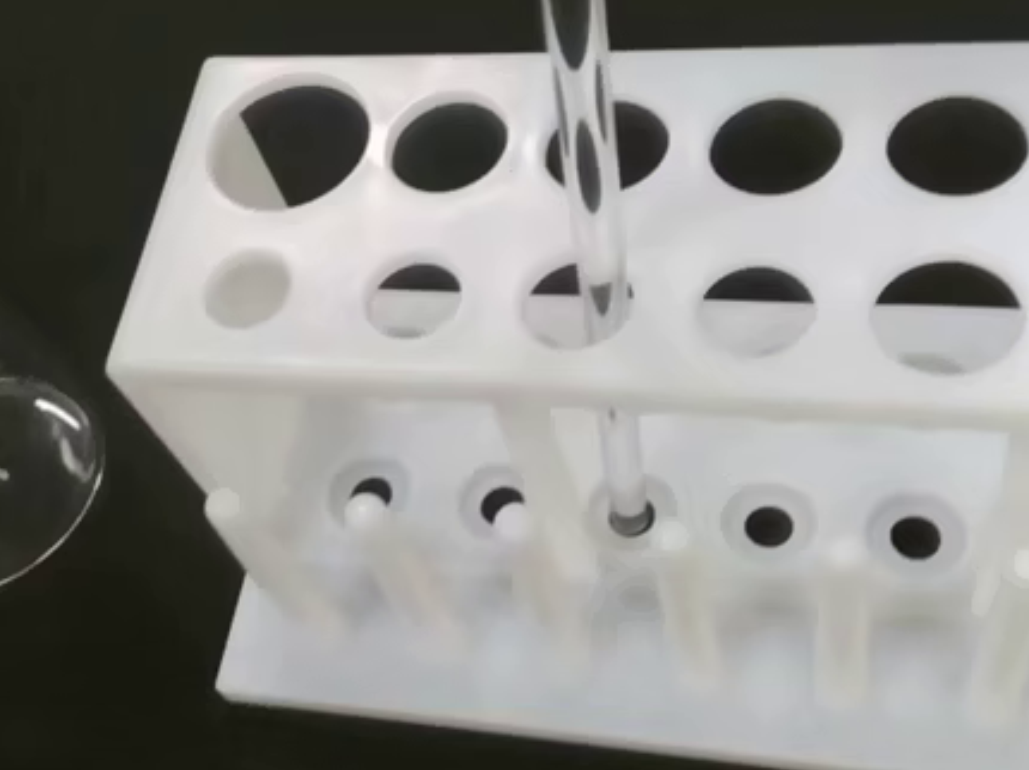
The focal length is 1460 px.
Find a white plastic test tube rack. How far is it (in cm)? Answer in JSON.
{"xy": [917, 565], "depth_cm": 29.0}
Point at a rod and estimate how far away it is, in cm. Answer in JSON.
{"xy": [587, 94], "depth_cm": 19.5}
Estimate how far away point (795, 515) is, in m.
0.302
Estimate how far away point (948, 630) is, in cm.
28.2
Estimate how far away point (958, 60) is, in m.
0.244
